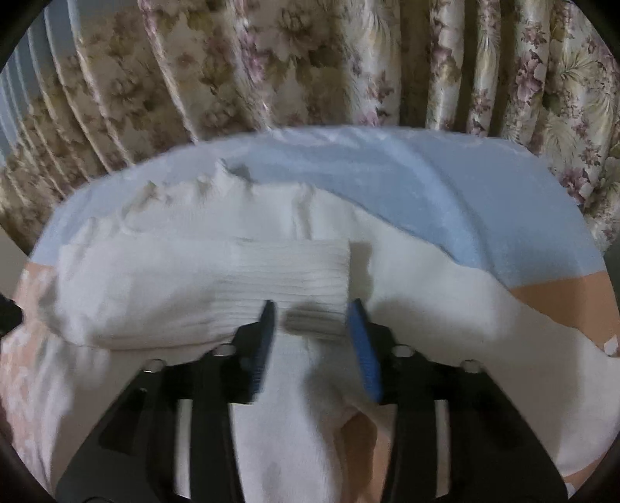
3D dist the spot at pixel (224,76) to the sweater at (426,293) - 59.5 cm
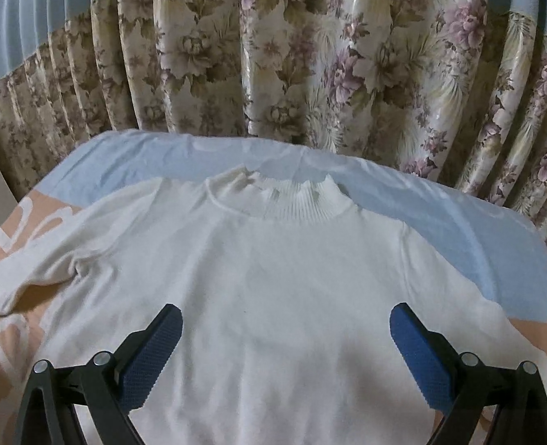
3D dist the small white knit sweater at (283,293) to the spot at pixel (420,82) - 52.7 cm
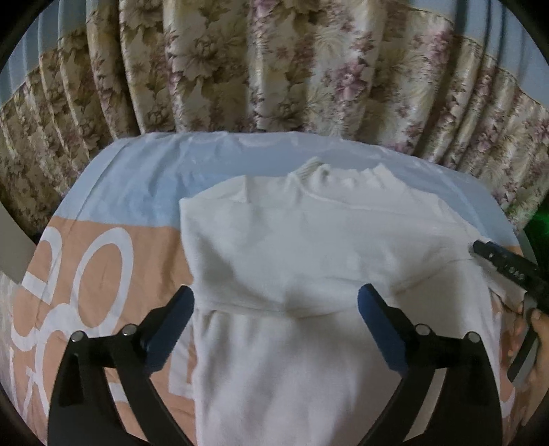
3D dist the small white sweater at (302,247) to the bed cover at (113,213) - 26.5 cm
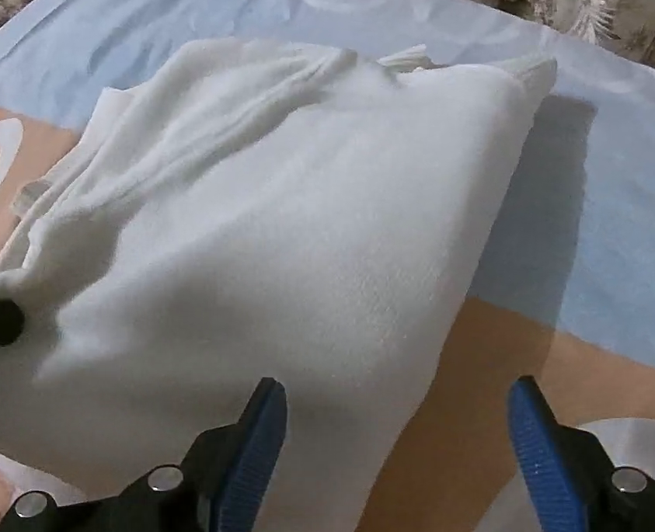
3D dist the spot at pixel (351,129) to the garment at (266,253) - 7.5 cm
